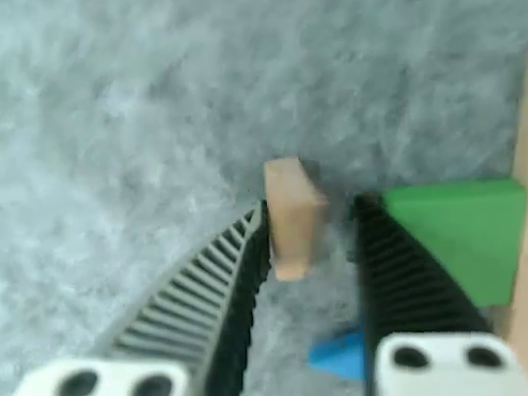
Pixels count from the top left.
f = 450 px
What's the overall length of the tan block?
a: 2.9 centimeters
b: 4.1 centimeters
-> a
Range to the tan block?
a: 10.0 centimeters
b: 5.0 centimeters
c: 20.3 centimeters
d: 40.9 centimeters
-> a
Tell me how wide the tan block is.
a: 1.3 centimeters
b: 2.4 centimeters
-> a
